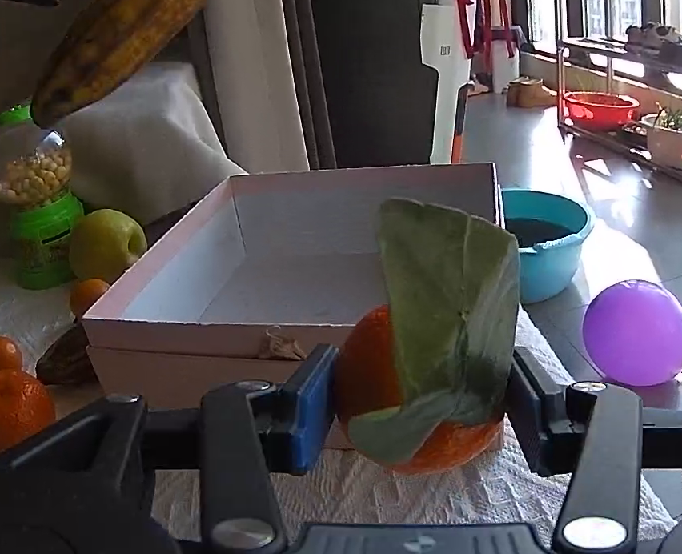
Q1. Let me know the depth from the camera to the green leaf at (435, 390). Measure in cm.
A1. Approx. 10.5 centimetres

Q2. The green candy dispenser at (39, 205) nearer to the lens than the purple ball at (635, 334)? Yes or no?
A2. Yes

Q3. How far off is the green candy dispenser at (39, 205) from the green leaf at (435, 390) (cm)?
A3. Approx. 46.3 centimetres

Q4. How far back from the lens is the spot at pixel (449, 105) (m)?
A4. Approx. 1.530 metres

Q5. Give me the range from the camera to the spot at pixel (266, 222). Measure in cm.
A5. Approx. 44.7 centimetres

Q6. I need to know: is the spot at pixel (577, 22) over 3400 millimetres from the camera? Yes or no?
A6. No

